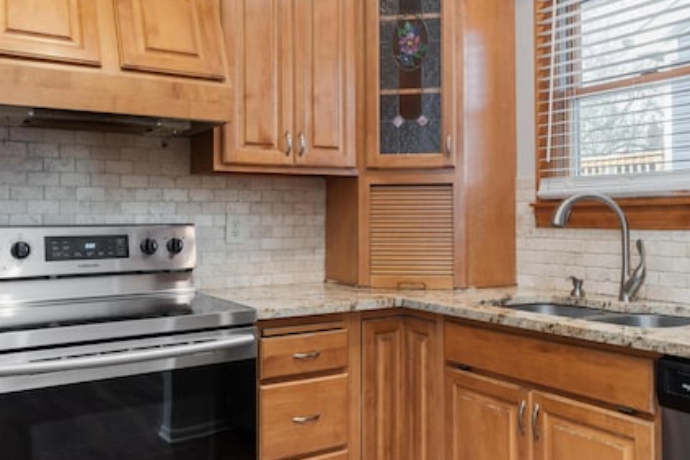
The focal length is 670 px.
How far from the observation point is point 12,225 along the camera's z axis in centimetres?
239

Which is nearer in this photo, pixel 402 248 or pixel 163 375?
pixel 163 375

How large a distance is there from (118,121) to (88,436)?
1.02 metres

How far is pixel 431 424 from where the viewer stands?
2443mm

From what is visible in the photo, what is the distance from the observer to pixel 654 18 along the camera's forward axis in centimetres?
233

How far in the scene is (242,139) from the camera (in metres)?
2.58

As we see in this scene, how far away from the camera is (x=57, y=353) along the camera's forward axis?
189cm

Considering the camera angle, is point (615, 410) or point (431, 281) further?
point (431, 281)

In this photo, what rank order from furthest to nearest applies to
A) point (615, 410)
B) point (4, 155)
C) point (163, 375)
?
point (4, 155) → point (163, 375) → point (615, 410)

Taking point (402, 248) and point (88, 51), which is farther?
point (402, 248)

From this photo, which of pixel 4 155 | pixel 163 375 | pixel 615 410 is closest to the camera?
pixel 615 410

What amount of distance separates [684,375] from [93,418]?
157 centimetres

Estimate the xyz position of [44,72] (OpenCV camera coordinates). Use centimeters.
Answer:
(-88, -47, 206)

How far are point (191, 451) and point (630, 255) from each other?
162 centimetres

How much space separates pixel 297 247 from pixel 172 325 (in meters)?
1.04

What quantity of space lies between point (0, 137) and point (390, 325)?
5.03ft

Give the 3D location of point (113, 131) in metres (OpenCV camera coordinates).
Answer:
(-0.85, -0.36, 2.54)

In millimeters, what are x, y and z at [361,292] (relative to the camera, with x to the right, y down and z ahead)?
(68, 250, 2689)

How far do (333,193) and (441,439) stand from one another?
1188mm

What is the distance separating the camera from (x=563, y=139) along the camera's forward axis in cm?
270

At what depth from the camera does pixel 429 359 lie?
8.00 feet

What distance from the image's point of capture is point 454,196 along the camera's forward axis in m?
2.77

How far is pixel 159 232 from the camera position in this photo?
102 inches
